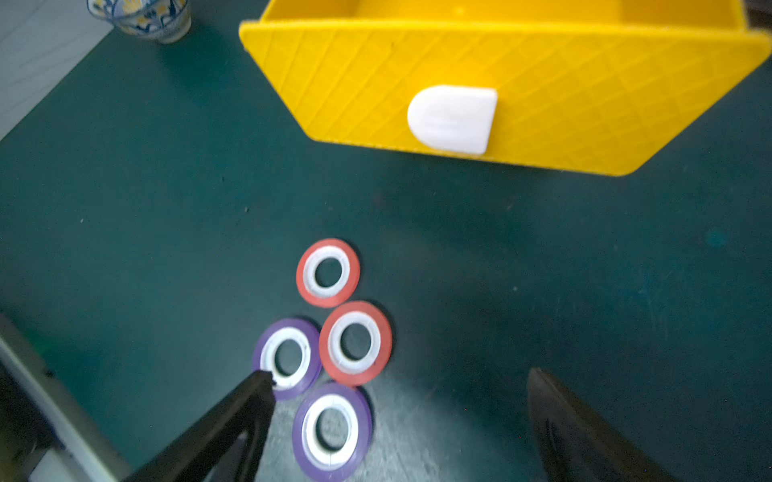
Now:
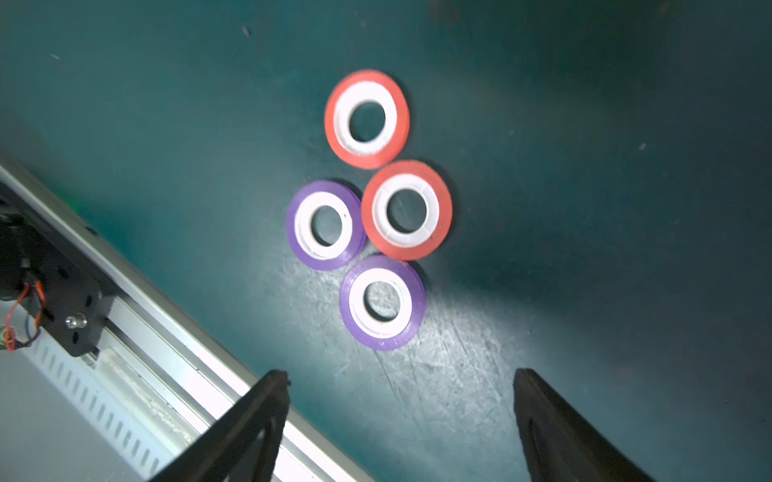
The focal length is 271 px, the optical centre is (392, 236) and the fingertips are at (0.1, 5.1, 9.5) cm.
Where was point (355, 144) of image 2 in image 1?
[318, 289]
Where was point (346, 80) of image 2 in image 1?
[315, 244]
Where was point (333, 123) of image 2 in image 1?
[302, 273]
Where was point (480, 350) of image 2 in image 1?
[421, 475]
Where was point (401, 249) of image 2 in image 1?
[350, 375]
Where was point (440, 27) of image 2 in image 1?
[380, 213]
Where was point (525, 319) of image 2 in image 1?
[456, 437]
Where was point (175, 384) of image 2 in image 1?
out of view
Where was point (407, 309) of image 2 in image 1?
[353, 436]
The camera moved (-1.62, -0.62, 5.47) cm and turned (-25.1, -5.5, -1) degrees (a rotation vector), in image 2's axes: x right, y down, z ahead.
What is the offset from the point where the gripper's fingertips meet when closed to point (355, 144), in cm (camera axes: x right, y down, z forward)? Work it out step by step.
Match in image 1: (318, 289)
Lens distortion: small, but non-square pixels can throw off triangulation
Depth ≈ 16.8 cm
Right of the camera ≈ -2.3 cm
Down from the camera ≈ -5.3 cm
Offset = (right, down, depth) - fingertips = (-2.3, -5.3, 16.8) - (0.1, 5.1, 9.5) = (-2.4, -10.4, 7.3) cm
Between the fingers? no
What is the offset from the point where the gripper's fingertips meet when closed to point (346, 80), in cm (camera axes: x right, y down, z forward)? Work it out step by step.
Match in image 1: (315, 244)
Lens distortion: small, but non-square pixels can throw off triangulation
Depth ≈ 16.7 cm
Right of the camera ≈ -2.8 cm
Down from the camera ≈ -9.0 cm
Offset = (right, down, depth) - fingertips = (-2.8, -9.0, 16.7) - (0.1, 5.1, 9.5) = (-2.9, -14.1, 7.2) cm
Between the fingers? no
